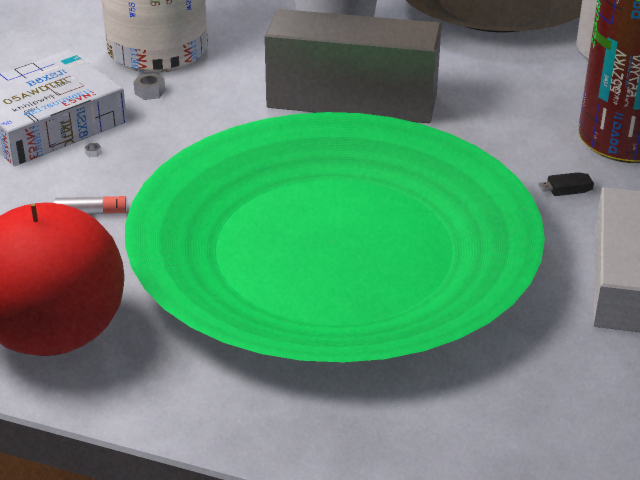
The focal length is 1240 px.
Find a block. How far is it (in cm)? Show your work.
Location: (352, 64)
Opposite edges: (265, 58), (437, 73)
Size in the image = √((437 - 265)² + (73 - 58)²) = 173 px
True size ≈ 11.8 cm
Distance from the camera = focal length · true size / size in the image = 1240 · 11.8 / 173 = 84.6 cm
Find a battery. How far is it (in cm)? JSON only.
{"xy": [96, 204], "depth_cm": 76.6}
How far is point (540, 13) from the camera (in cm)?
98.4
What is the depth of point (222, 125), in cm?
85.7
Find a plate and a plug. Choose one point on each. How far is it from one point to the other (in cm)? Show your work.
Plate: pixel (334, 237), depth ≈ 74.8 cm
Plug: pixel (567, 184), depth ≈ 78.7 cm
Offset across the image ≈ 15.2 cm
Depth offset = 78.7 - 74.8 = 3.9 cm
Straight-line distance = √(offset across the image² + depth offset²) = √(15.2² + 3.9²) = 15.7 cm
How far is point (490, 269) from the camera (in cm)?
70.9
